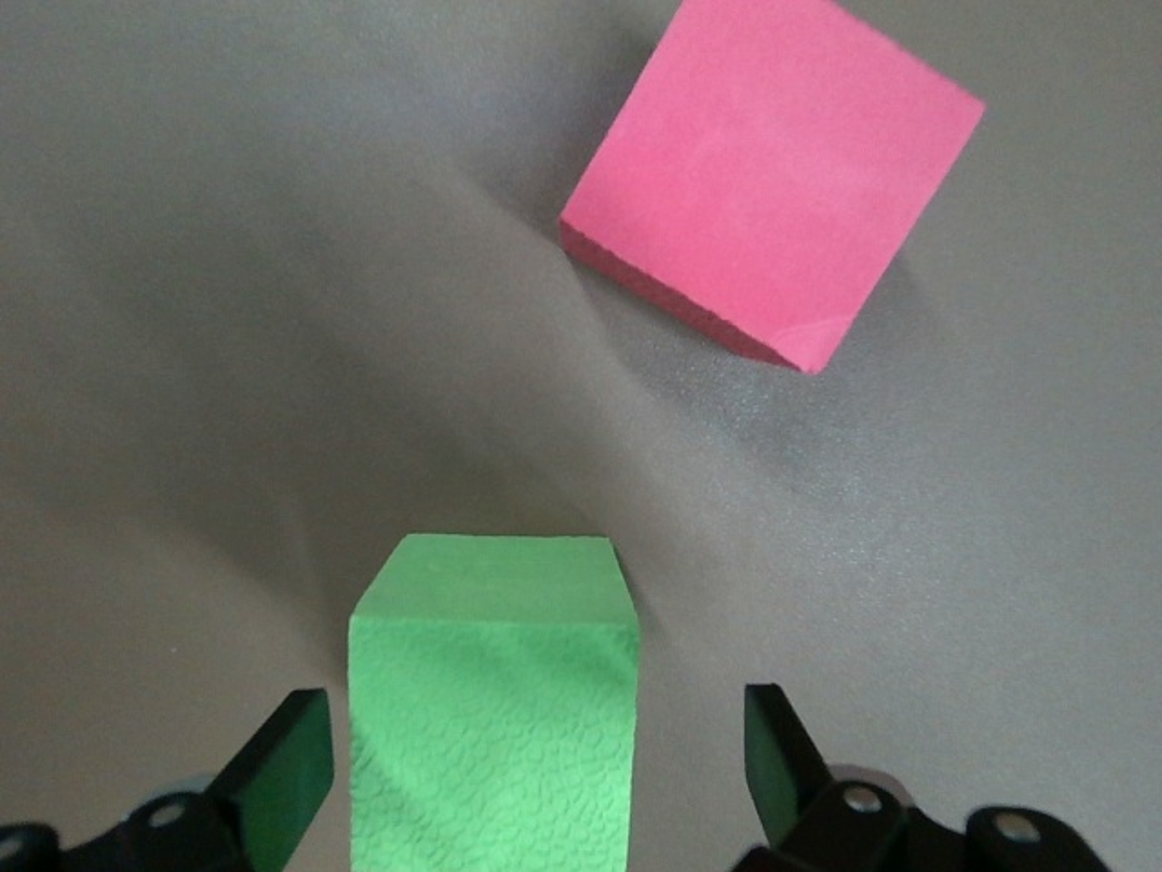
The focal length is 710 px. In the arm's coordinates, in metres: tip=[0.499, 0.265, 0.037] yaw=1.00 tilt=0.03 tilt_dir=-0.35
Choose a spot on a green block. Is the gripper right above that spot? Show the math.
Green block: pixel (494, 644)
Where the gripper would land: (538, 694)
Offset right in the picture ~ -0.008 m
Offset up in the picture ~ 0.020 m
Picture right, in the arm's axes = (cos(yaw), sin(yaw)) = (cos(1.00), sin(1.00)) = (0.540, 0.841)
Picture up, in the arm's axes = (-sin(yaw), cos(yaw)) = (-0.841, 0.540)
Move = offset right * picture right + offset up * picture up = -0.008 * (0.540, 0.841) + 0.020 * (-0.841, 0.540) = (-0.021, 0.004) m
Goal = tip + move = (0.499, 0.265) + (-0.021, 0.004) = (0.478, 0.269) m
Length of the move = sqrt((-0.021)**2 + 0.004**2) = 0.021 m
Lined up (within 0.02 m)? 0.021 >= 0.02, so no
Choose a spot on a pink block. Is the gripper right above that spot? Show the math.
Pink block: pixel (768, 164)
Where the gripper would land: (538, 694)
Offset right in the picture ~ 0.047 m
Offset up in the picture ~ 0.114 m
Picture right, in the arm's axes = (cos(yaw), sin(yaw)) = (cos(1.00), sin(1.00)) = (0.540, 0.841)
Picture up, in the arm's axes = (-sin(yaw), cos(yaw)) = (-0.841, 0.540)
Move = offset right * picture right + offset up * picture up = 0.047 * (0.540, 0.841) + 0.114 * (-0.841, 0.540) = (-0.070, 0.101) m
Goal = tip + move = (0.499, 0.265) + (-0.070, 0.101) = (0.429, 0.366) m
Length of the move = sqrt((-0.070)**2 + 0.101**2) = 0.123 m
Lined up (within 0.02 m)? 0.123 >= 0.02, so no
